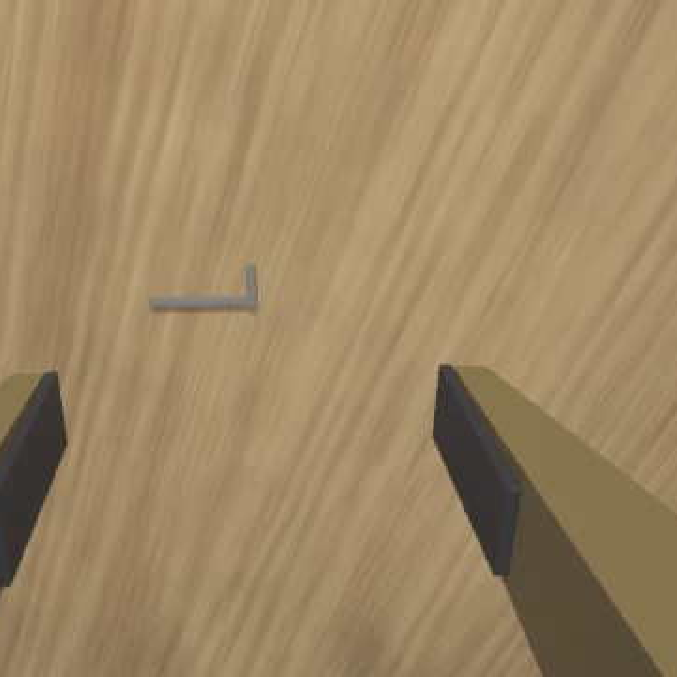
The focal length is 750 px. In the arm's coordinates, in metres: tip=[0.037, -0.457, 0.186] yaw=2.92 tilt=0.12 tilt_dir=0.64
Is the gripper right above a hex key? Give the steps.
Hex key: pixel (217, 299)
Spot straight below the gripper: (275, 183)
Error right in the picture ≈ -0.021 m
Error up in the picture ≈ -0.042 m
Picture right, in the arm's axes = (cos(yaw), sin(yaw)) = (cos(2.92), sin(2.92)) = (-0.976, 0.220)
Picture up, in the arm's axes = (-sin(yaw), cos(yaw)) = (-0.220, -0.976)
Move = error right × picture right + error up × picture up = -0.021 × (-0.976, 0.220) + (-0.042) × (-0.220, -0.976) = (0.030, 0.036) m
Target = tip + move = (0.037, -0.457) + (0.030, 0.036) = (0.067, -0.421) m
Length of the move = √(0.030² + 0.036²) = 0.047 m
Lined up (within 0.02 m)? 0.047 ≥ 0.02, so no
